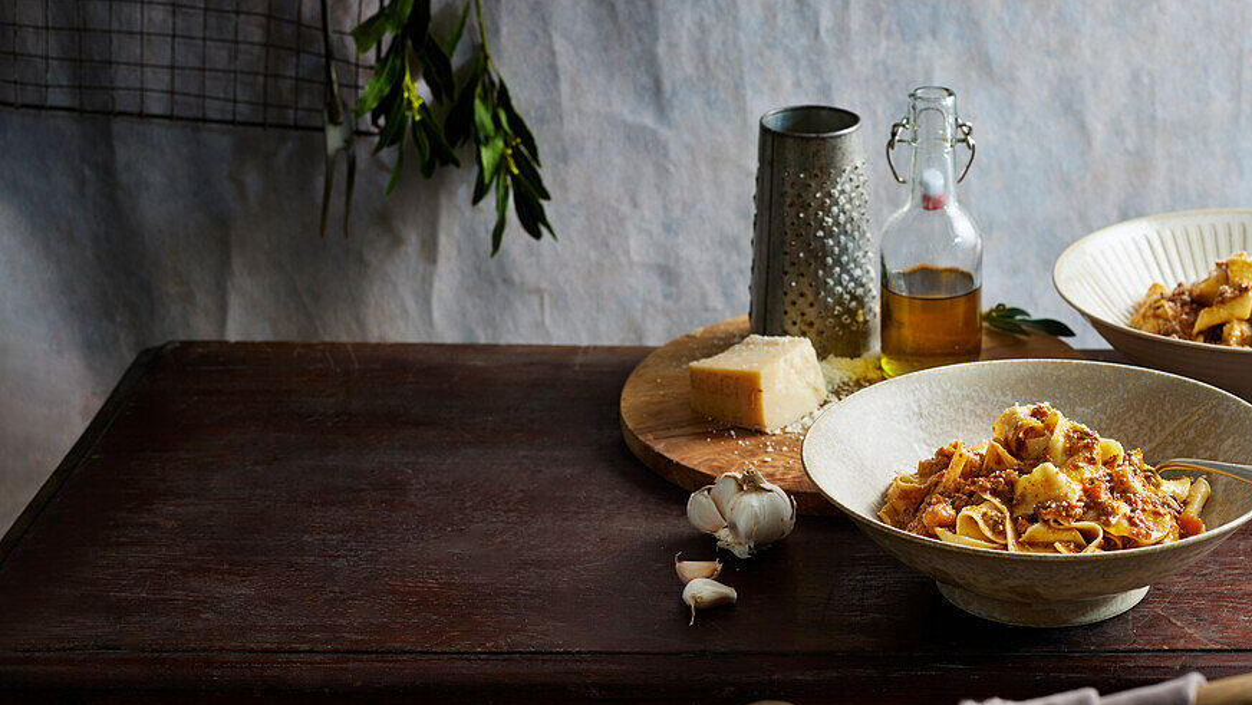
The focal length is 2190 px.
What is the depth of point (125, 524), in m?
1.265
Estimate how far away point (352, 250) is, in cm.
180.3
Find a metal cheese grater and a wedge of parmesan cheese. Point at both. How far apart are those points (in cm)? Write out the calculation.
Metal cheese grater: at (811, 231), depth ≈ 138.9 cm
Wedge of parmesan cheese: at (758, 384), depth ≈ 132.7 cm
Offset in the image plane ≈ 10.4 cm
Depth offset = 138.9 - 132.7 = 6.2 cm
Distance = √(offset in the image plane² + depth offset²) = √(10.4² + 6.2²) = 12.1 cm
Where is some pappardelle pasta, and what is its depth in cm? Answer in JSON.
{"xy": [1043, 491], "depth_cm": 113.3}
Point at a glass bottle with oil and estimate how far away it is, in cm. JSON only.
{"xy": [929, 244], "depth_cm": 136.9}
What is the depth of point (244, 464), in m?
1.337
